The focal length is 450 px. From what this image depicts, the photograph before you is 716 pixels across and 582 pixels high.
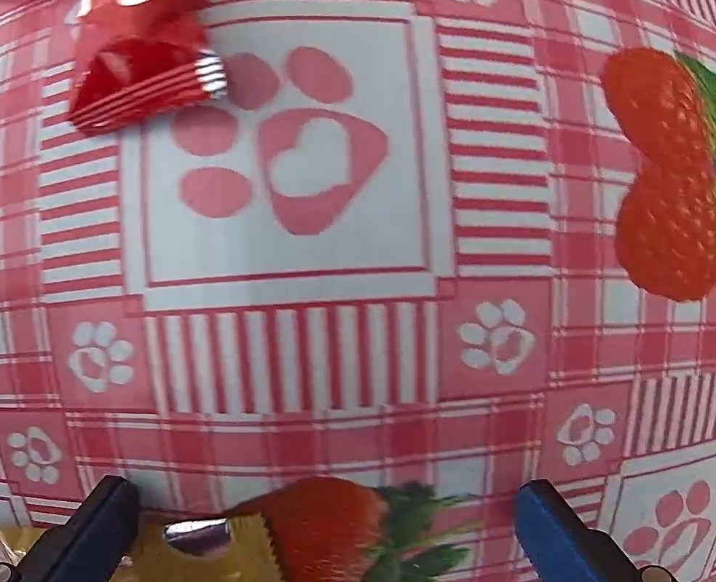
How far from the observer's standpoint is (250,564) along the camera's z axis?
0.108 m

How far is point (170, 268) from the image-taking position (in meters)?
0.103

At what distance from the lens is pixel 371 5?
3.89 inches

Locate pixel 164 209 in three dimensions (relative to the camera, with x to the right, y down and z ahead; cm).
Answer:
(-4.6, -2.1, 10.1)

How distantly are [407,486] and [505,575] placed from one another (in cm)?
5.3

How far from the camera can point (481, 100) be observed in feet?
0.341

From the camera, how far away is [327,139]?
0.102m

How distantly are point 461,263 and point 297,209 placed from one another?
41mm

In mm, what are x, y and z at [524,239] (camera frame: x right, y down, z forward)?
(42, -14, 109)

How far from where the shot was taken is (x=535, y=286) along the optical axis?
0.364 feet

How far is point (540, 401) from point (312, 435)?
6.3 centimetres

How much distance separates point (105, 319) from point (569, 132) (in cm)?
13.1

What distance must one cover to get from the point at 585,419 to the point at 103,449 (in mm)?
141

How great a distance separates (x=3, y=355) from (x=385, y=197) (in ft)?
0.380

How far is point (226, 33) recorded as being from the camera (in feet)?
0.317

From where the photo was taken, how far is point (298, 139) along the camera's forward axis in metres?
0.102

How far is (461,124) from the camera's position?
0.343ft

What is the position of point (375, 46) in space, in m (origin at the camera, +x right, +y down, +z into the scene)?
(0.005, -0.061, 0.100)
